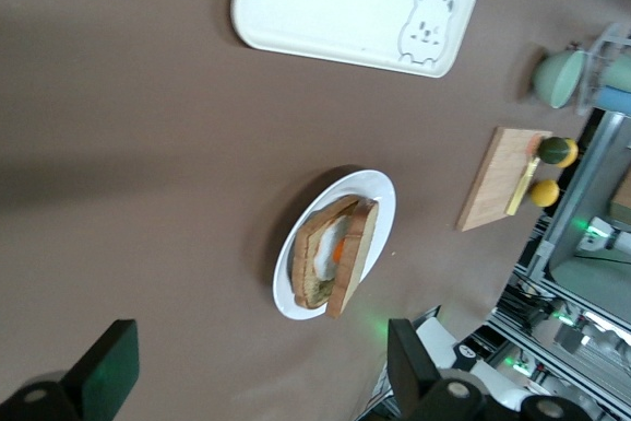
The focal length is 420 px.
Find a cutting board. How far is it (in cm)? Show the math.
Pixel: (509, 154)
Edges: (471, 228), (524, 129)
Span in pixels = √((524 − 471)² + (228 − 129)²) = 112 px
Physical span ≈ 24.7 cm
Distance from the camera = focal length × physical span / span in pixels = 420 × 24.7 / 112 = 92.6 cm
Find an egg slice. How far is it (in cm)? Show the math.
Pixel: (324, 266)
Edges: (321, 280), (338, 218)
Span in pixels = √((338 − 321)² + (280 − 218)²) = 64 px
Physical span ≈ 8.6 cm
Distance from the camera = focal length × physical span / span in pixels = 420 × 8.6 / 64 = 56.4 cm
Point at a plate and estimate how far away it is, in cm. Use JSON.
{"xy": [368, 184], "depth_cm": 55.6}
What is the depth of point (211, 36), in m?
0.347
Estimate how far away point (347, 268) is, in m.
0.507
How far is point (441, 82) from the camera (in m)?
0.628
